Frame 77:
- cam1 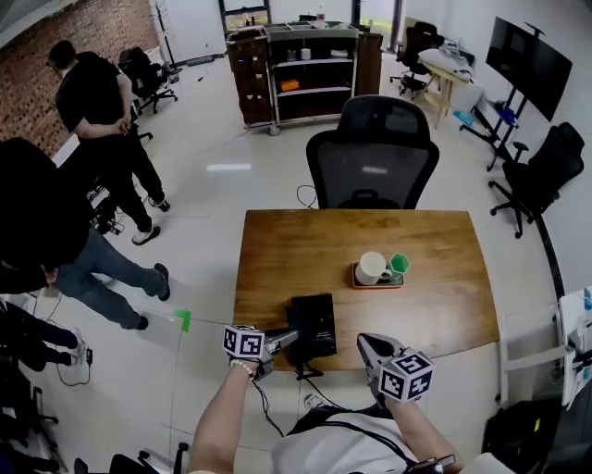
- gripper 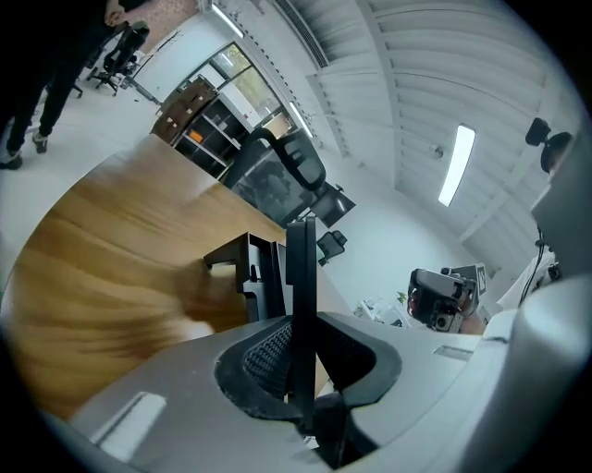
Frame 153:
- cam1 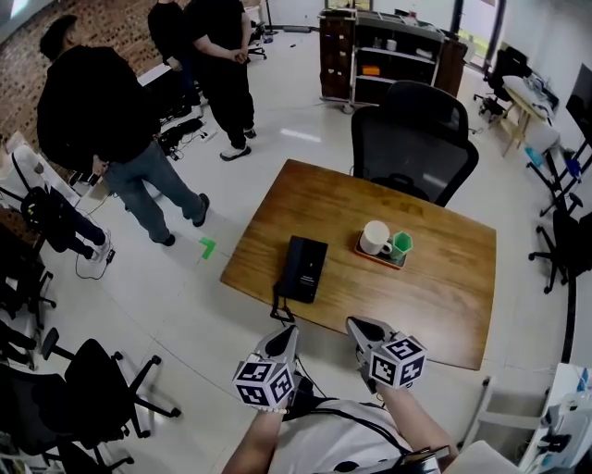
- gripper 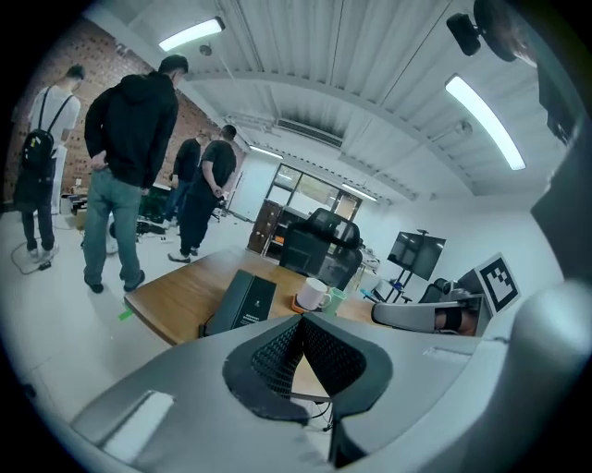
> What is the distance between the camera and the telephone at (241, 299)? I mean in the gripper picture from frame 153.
0.30m.
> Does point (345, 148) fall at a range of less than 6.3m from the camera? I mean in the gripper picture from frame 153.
Yep.
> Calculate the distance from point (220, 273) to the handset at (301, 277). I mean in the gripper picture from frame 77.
0.15m.
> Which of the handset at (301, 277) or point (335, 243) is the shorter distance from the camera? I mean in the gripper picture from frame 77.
The handset at (301, 277).
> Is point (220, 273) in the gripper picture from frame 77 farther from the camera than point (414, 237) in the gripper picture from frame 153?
Nope.
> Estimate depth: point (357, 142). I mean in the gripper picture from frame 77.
2.59m.
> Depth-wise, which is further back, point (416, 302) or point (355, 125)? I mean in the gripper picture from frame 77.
Point (355, 125).
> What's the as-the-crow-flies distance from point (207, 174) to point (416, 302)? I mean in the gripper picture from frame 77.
0.60m.
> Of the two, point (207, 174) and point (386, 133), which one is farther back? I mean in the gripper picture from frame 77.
Point (386, 133).
